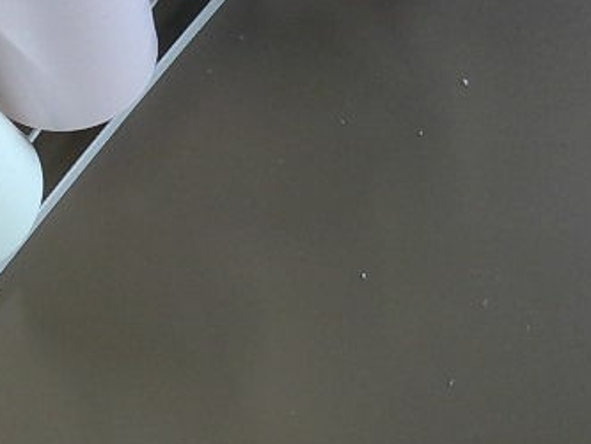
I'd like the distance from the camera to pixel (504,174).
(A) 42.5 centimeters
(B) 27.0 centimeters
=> A
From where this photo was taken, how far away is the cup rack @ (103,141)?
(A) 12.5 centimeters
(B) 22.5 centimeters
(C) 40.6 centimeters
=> C
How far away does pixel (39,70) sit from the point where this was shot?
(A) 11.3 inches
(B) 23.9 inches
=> A
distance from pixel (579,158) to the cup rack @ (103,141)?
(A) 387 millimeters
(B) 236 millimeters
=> B
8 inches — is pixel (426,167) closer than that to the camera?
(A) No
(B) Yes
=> A
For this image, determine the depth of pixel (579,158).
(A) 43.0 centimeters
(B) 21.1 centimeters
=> A
